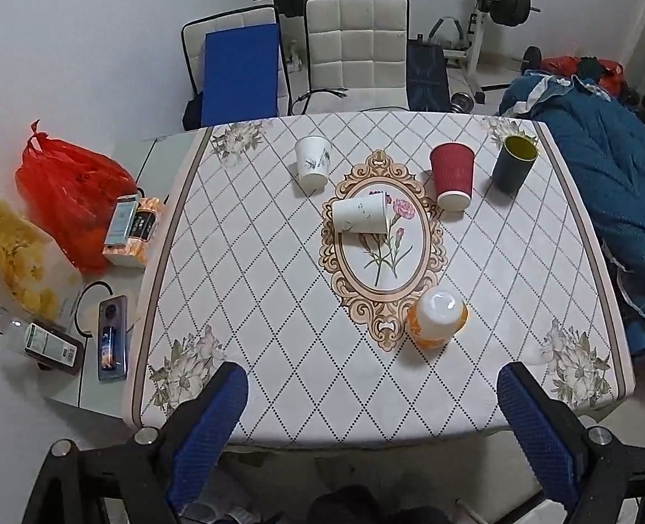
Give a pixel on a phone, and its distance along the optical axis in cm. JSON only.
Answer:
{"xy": [112, 338], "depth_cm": 51.8}

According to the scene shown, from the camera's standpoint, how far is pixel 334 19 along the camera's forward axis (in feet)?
3.42

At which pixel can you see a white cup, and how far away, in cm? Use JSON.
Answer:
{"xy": [311, 160], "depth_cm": 59.7}

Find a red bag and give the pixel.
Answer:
(66, 186)

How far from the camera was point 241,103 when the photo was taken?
1114 mm

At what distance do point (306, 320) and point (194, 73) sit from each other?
1.21m

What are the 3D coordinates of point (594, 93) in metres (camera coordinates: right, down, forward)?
(1.443, -0.953, 1.235)

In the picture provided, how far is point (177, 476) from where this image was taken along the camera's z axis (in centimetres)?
6.6

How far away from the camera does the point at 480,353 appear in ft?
1.49

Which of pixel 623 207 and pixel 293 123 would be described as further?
pixel 623 207

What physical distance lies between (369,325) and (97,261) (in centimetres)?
55.0

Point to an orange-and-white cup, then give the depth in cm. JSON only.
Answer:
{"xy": [437, 317], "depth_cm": 40.1}

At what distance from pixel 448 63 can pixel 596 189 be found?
155.6cm

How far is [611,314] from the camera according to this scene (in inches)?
17.33

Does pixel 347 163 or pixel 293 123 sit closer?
pixel 347 163

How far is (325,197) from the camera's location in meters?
0.62

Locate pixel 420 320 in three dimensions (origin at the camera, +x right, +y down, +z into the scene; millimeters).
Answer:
(126, 76, 422)

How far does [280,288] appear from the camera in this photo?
0.55 m

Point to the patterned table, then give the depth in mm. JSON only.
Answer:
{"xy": [269, 313], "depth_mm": 527}

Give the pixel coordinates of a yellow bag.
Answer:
[17, 256]

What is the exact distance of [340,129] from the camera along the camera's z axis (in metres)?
0.71

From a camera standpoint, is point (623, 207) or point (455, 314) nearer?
point (455, 314)

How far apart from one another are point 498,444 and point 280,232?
1034 millimetres
